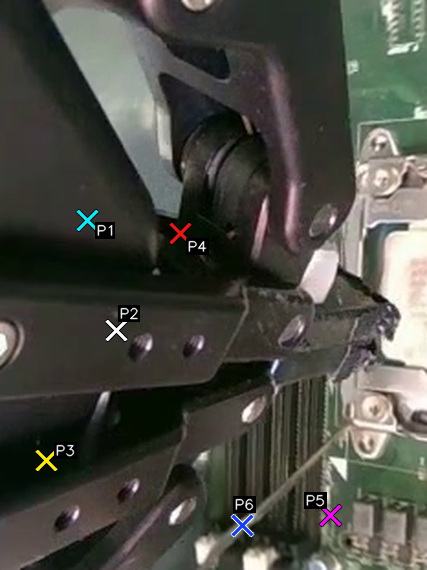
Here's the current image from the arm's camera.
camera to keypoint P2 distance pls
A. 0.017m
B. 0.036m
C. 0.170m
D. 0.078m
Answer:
D. 0.078m
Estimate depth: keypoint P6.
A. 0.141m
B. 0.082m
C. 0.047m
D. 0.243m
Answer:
D. 0.243m
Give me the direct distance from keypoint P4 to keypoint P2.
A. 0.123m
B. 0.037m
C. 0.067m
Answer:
B. 0.037m
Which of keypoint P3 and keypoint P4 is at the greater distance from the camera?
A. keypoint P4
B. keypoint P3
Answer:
A. keypoint P4
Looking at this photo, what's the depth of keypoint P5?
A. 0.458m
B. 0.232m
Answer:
B. 0.232m
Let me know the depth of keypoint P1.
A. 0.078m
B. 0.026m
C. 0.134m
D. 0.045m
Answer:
A. 0.078m
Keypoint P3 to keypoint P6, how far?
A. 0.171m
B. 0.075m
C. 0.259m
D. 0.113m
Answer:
A. 0.171m
